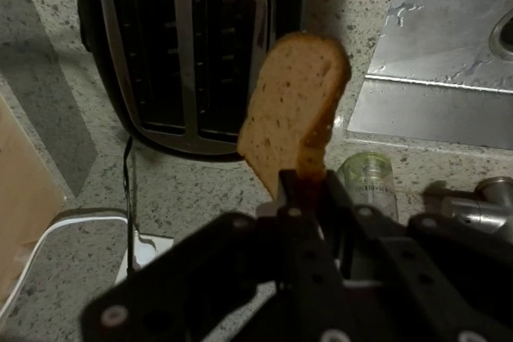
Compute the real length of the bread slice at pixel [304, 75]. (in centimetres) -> 7.2 cm
